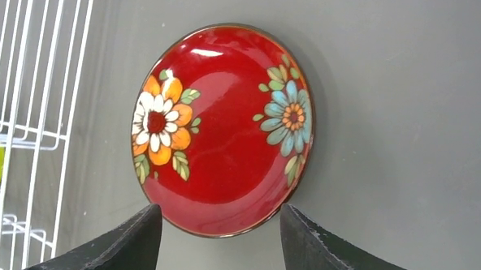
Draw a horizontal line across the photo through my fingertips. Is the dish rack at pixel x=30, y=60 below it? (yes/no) No.
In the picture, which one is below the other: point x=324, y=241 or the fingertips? Point x=324, y=241.
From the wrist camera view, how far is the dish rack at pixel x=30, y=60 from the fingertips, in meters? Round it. roughly 0.37 m
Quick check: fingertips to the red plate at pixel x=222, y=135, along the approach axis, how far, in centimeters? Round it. Approx. 9 cm.
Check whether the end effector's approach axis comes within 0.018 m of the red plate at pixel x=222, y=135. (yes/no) No.
